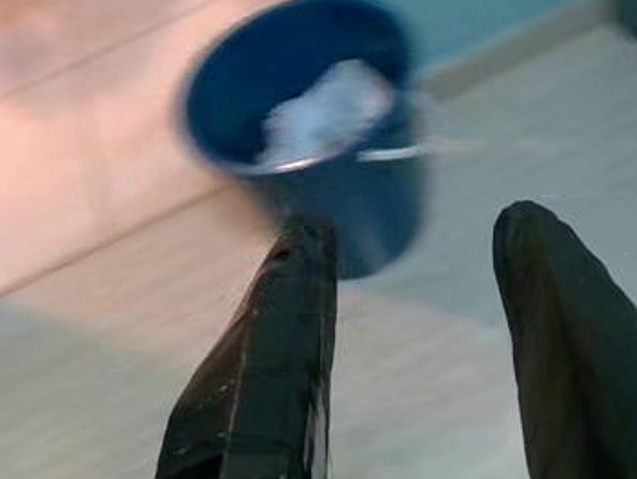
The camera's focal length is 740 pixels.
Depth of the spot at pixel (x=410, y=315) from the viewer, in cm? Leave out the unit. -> 95.3
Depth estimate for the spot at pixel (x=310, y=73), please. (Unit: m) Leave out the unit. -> 1.002
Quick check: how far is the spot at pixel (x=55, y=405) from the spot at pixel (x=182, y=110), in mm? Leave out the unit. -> 443
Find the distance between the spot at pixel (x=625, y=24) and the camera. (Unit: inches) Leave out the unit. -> 43.1
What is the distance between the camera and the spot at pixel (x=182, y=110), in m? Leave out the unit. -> 0.879
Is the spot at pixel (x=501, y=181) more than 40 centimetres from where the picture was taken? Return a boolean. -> true
